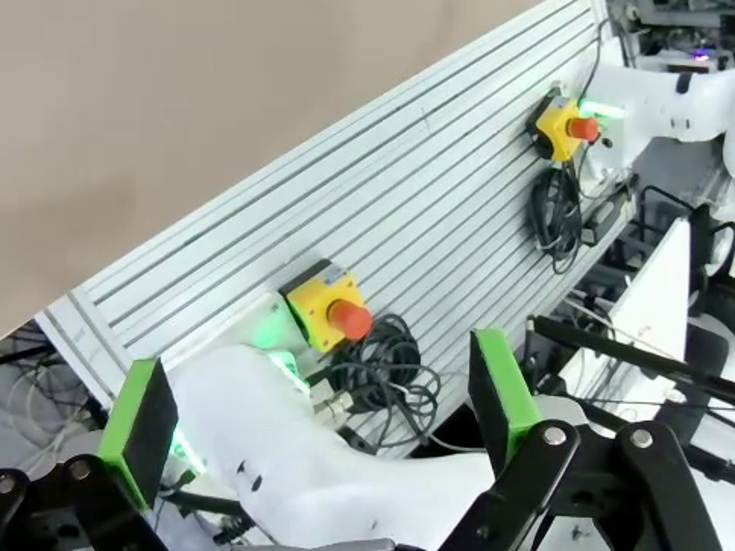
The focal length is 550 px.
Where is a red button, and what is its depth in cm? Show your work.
Pixel: (351, 318)
Edges: (328, 309), (369, 329)
Span in pixels = sqrt((369 - 328)**2 + (329 - 309)**2) = 46 px
Actual span ~ 5.1 cm
Distance from the camera = focal length * actual span / span in pixels = 550 * 5.1 / 46 = 61.0 cm
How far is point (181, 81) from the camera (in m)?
0.396
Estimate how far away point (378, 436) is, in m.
0.776
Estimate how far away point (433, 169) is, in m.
0.751
